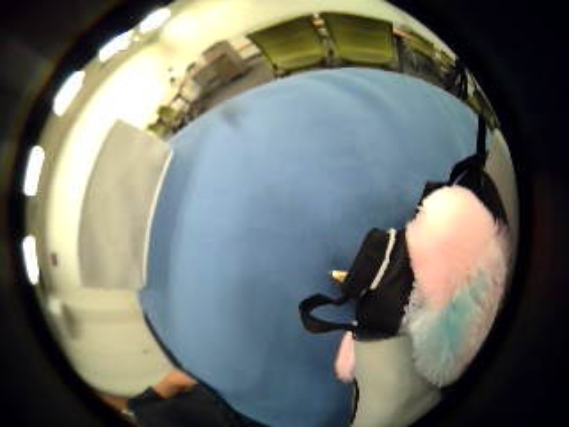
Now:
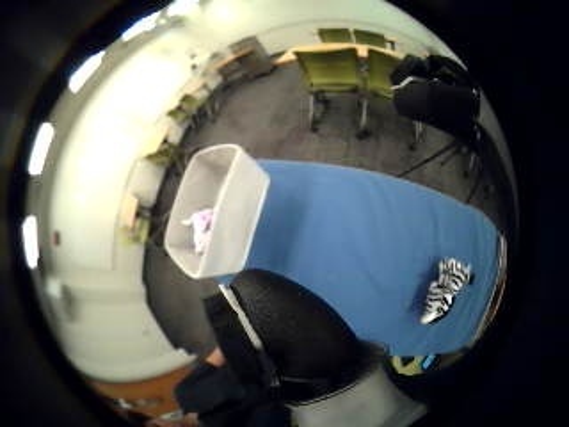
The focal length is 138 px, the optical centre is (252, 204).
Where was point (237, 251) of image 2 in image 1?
[125, 262]
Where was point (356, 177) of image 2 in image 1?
[297, 91]
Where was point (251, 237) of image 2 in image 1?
[150, 242]
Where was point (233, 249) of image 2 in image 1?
[117, 259]
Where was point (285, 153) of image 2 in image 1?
hidden
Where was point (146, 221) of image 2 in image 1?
hidden
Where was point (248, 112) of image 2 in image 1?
hidden
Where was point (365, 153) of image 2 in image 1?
hidden
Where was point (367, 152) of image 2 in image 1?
hidden
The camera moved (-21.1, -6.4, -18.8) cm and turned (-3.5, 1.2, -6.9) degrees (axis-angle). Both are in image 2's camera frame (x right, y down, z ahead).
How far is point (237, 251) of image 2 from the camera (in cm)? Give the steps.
In image 1: (125, 262)
Lens distortion: too large to triangulate
Estimated depth ~ 37.3 cm
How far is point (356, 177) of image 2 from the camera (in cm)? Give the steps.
In image 1: (297, 91)
Lens distortion: too large to triangulate
Estimated depth ~ 31.3 cm
